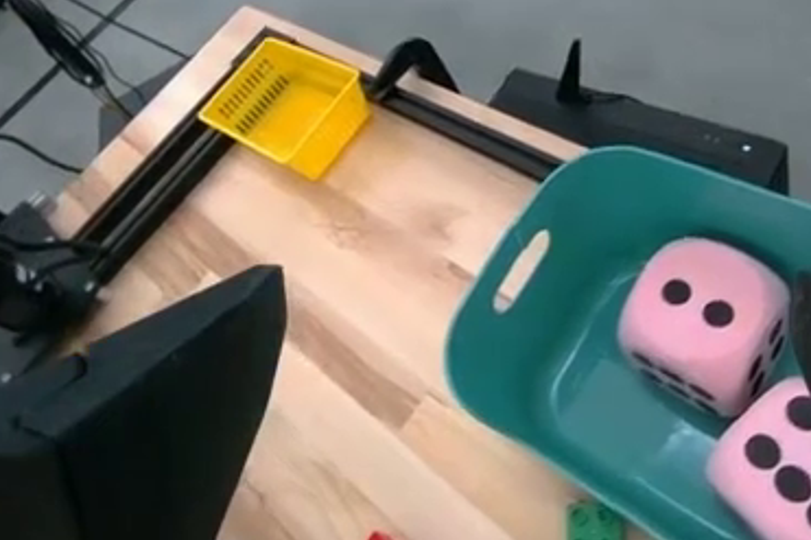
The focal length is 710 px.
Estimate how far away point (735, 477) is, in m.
0.359
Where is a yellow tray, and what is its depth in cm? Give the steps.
Location: (287, 106)
Endpoints: (263, 152), (316, 54)
Span in the image = √((316 - 263)² + (152 - 54)²) = 111 px
Real span ≈ 11.8 cm
Distance from the camera = focal length · real span / span in the image = 710 · 11.8 / 111 = 75.5 cm
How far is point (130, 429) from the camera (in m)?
0.068
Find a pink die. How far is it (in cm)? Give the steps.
Location: (709, 300)
Endpoints: (637, 284), (774, 357)
Span in the image = √((774 - 637)² + (357 - 284)²) = 155 px
Real span ≈ 8.7 cm
Distance from the camera = focal length · real span / span in the image = 710 · 8.7 / 155 = 39.9 cm
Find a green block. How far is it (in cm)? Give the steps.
Location: (593, 523)
Endpoints: (567, 533), (624, 533)
Span in the image = 624 - 567 = 57 px
Real span ≈ 3.4 cm
Distance from the camera = focal length · real span / span in the image = 710 · 3.4 / 57 = 42.4 cm
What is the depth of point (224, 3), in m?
2.616
